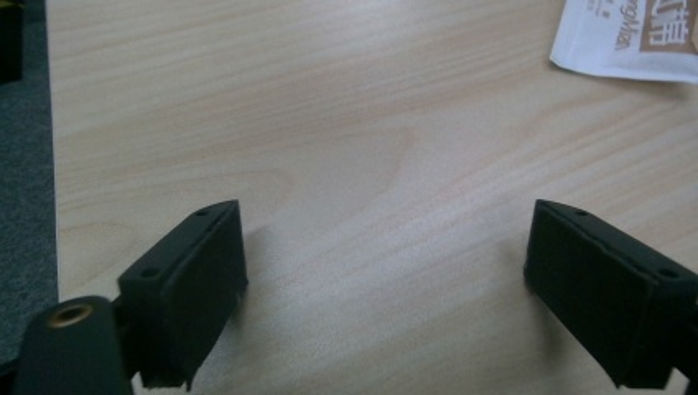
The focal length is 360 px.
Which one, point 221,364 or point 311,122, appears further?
point 311,122

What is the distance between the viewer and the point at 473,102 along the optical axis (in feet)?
0.456

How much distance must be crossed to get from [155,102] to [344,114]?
72 mm

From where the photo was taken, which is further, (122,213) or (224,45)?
(224,45)

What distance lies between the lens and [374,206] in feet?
0.412

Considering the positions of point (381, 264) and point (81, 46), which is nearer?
point (381, 264)

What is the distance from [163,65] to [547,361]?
0.567 feet

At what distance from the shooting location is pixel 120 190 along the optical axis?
12.6 centimetres

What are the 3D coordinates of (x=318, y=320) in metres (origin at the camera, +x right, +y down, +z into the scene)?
(-0.010, 0.038, 0.112)

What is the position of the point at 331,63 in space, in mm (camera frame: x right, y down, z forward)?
(-7, -55, 146)

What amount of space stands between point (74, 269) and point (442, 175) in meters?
0.129

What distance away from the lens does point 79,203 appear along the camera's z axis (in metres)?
0.124

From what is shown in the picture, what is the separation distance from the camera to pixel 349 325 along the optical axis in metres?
0.112

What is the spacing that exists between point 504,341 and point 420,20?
131 mm

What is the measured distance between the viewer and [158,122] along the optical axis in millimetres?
133

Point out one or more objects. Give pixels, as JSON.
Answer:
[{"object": "packet", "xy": [626, 41]}]

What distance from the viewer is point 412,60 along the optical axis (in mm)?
148

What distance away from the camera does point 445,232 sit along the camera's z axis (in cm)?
12.3
